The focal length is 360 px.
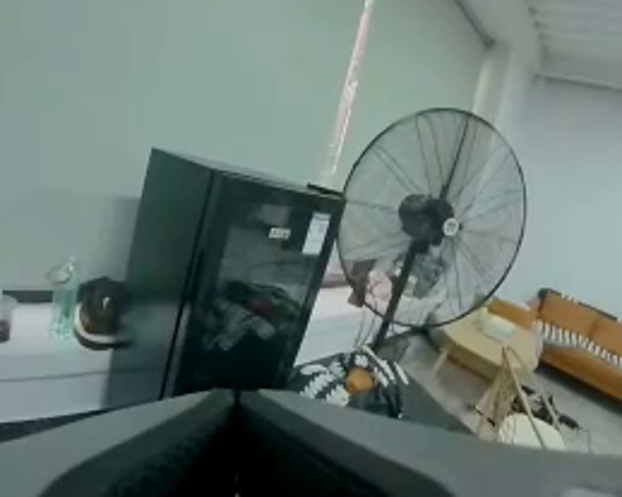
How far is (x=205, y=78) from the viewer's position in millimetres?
1180

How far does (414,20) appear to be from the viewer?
1989 millimetres

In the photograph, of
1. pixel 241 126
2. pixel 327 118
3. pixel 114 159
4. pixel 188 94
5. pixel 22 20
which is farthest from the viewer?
pixel 327 118

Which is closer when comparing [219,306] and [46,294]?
[219,306]

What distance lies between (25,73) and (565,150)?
4388 millimetres

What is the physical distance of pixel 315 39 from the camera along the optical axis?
4.872 ft

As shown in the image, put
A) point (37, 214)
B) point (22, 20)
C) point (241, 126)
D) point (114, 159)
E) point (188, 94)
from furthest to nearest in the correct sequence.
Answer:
point (241, 126), point (188, 94), point (114, 159), point (37, 214), point (22, 20)

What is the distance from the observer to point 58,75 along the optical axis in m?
0.83

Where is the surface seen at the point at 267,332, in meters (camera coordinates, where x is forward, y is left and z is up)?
(0.933, 0.108, -0.220)

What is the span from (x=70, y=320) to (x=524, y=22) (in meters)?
3.94

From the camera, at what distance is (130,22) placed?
36.07 inches

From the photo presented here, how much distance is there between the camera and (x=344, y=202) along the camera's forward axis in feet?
3.11

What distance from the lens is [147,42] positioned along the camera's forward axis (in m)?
0.98

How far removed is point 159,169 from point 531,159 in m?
3.93

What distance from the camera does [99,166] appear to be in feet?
3.36

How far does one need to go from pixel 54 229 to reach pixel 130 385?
1.845 ft

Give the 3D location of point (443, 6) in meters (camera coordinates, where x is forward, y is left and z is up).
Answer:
(2.183, -0.974, 1.626)

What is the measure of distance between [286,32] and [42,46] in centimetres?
96.5

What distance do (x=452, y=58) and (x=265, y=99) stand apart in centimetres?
182.8

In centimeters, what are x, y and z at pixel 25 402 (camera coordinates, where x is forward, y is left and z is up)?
(90.4, 88.8, -52.8)

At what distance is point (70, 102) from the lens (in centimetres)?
88.3

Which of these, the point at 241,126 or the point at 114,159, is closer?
the point at 114,159

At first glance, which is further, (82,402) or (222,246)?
(82,402)
